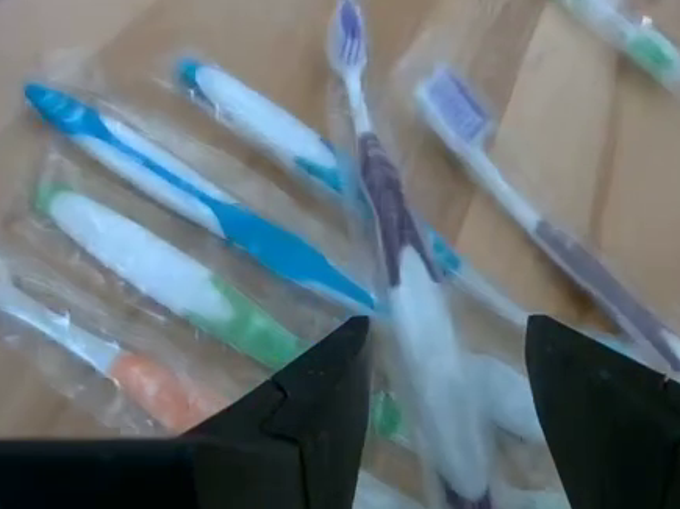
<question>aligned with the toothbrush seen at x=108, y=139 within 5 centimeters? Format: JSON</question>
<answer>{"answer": false}</answer>
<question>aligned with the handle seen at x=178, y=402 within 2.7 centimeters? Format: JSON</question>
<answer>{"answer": false}</answer>
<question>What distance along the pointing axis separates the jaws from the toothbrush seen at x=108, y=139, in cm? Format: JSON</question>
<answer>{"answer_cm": 5.5}</answer>
